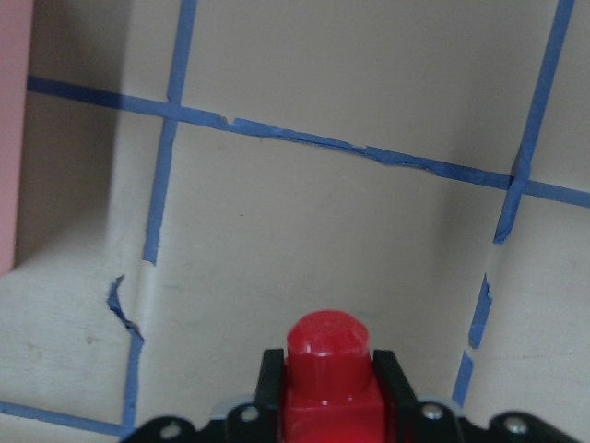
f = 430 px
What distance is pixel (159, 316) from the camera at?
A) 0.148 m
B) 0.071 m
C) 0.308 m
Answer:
C
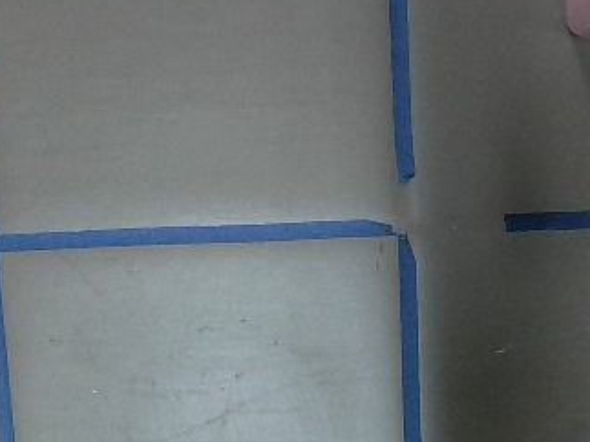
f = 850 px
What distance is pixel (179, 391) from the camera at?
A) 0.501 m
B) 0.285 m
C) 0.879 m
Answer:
A
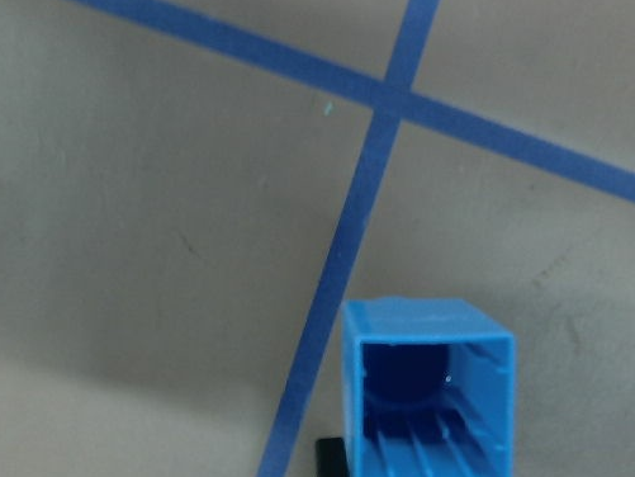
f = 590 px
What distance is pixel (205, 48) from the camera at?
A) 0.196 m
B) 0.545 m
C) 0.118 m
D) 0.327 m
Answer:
A
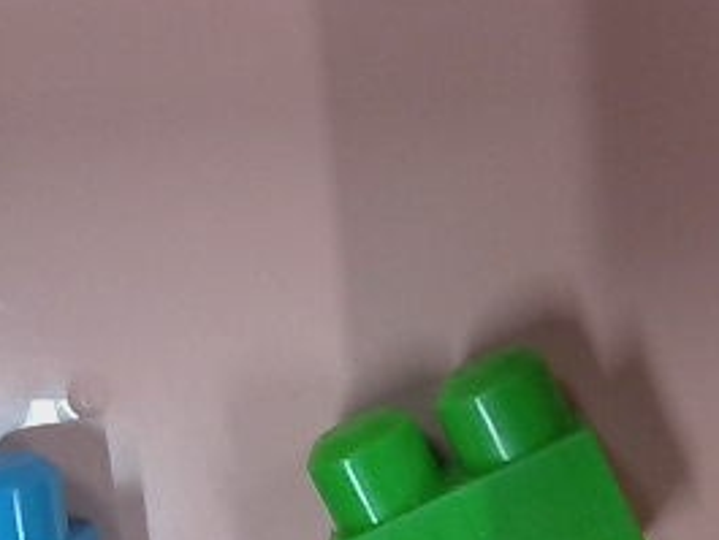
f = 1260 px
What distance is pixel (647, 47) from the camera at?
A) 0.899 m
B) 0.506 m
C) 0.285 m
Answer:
C
